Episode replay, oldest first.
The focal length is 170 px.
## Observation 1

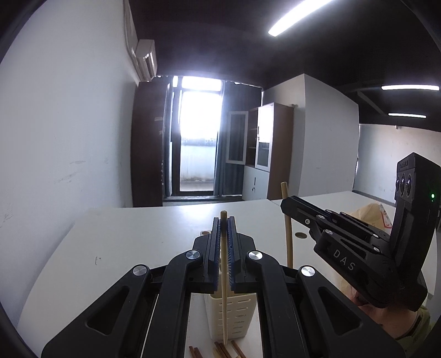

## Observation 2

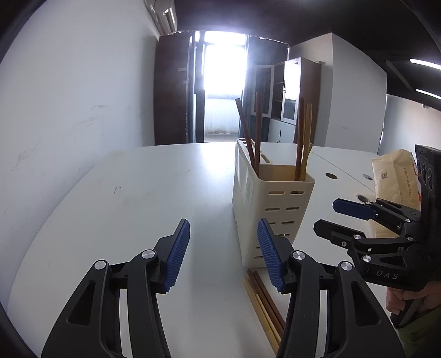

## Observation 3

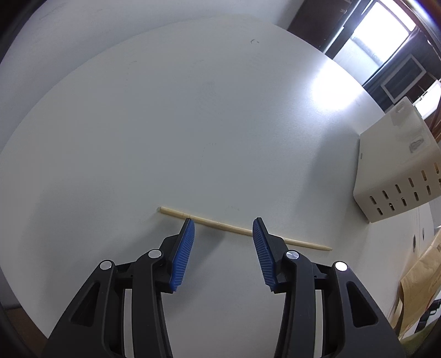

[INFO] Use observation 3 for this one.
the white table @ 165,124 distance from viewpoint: 0.18 m
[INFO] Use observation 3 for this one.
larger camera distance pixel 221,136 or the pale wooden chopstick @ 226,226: pixel 221,136
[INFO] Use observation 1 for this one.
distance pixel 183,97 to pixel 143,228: 2.73 m
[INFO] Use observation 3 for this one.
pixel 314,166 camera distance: 0.21 m
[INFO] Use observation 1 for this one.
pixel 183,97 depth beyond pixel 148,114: 0.96 m
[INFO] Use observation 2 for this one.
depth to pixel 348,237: 0.10 m
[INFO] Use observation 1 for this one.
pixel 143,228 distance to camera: 0.62 m
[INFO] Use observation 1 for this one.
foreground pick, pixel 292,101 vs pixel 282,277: pixel 282,277
